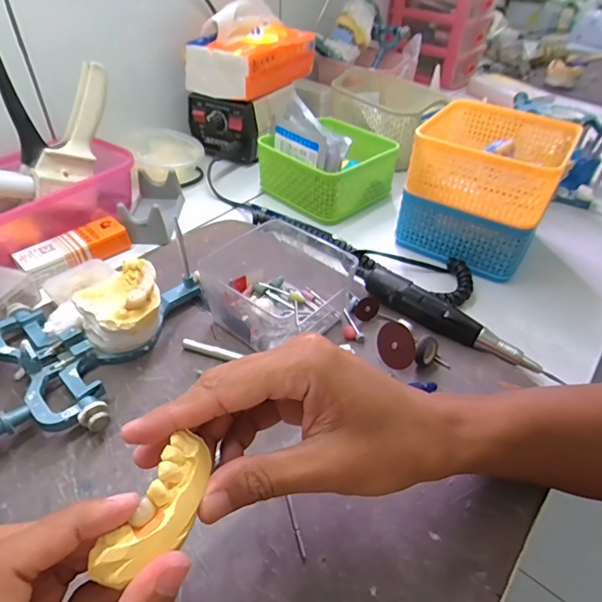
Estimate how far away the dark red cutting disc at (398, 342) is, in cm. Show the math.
Opposite edges: (396, 321), (396, 370)
Physical span ≈ 3.8 cm
Span in pixels = 370 - 321 = 49 px
Focal length ≈ 440 px
Depth = focal length × physical span / span in pixels = 440 × 3.8 / 49 = 34.1 cm
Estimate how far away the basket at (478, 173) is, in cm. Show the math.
Opposite edges: (412, 144), (562, 178)
Physical span ≈ 15.4 cm
Span in pixels = √((562 - 412)² + (178 - 144)²) = 154 px
Depth = focal length × physical span / span in pixels = 440 × 15.4 / 154 = 44.0 cm
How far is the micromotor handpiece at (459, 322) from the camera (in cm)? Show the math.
Opposite edges: (363, 275), (563, 382)
Physical span ≈ 19.1 cm
Span in pixels = √((563 - 363)² + (382 - 275)²) = 227 px
Depth = focal length × physical span / span in pixels = 440 × 19.1 / 227 = 37.0 cm
